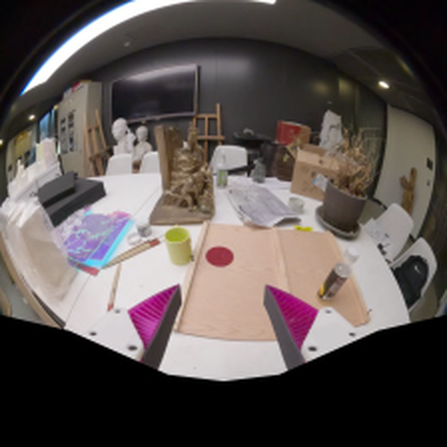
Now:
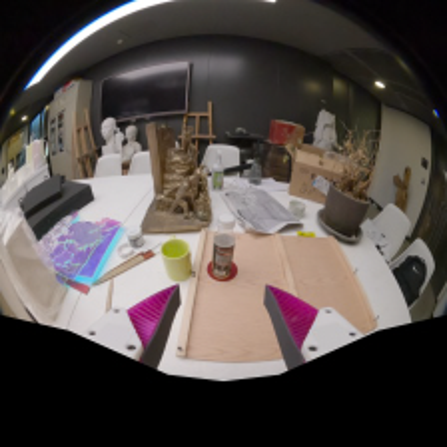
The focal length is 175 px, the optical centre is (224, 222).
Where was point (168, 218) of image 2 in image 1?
[174, 211]
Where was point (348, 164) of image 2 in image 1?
[345, 162]
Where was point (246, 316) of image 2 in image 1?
[237, 297]
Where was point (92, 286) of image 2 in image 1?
[101, 269]
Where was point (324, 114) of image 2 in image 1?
[330, 115]
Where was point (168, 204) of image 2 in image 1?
[174, 199]
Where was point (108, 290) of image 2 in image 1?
[116, 272]
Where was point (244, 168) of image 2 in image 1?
[251, 168]
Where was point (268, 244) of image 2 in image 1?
[265, 236]
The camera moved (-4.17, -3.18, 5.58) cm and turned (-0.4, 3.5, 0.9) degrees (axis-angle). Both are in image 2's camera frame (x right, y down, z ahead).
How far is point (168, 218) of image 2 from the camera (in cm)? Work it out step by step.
Match in image 1: (174, 211)
Lens distortion: small
Without the rotation = (174, 211) rotated by (0.4, -3.5, -0.9) degrees = (162, 210)
Shift in y = 210 - 218 = -8 px, too small to triangulate
Depth by eye ≈ 65.1 cm
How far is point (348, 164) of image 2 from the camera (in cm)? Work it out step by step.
Match in image 1: (345, 162)
Lens distortion: too large to triangulate
Depth by eye ≈ 59.1 cm
